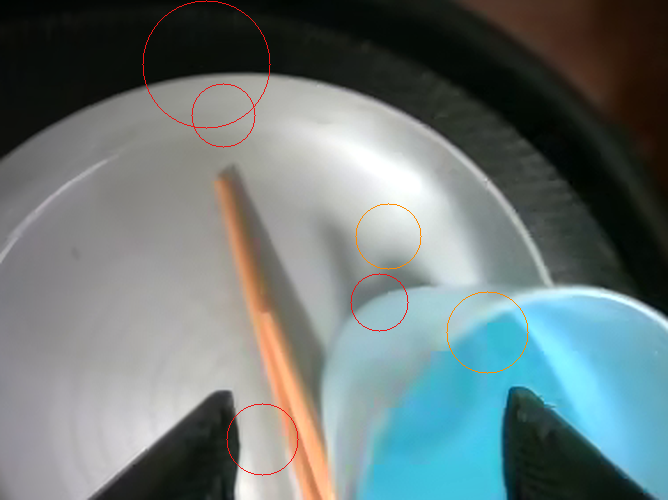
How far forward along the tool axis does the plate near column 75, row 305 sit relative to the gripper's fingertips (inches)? Approximately 2.5 inches.
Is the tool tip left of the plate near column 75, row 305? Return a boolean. false
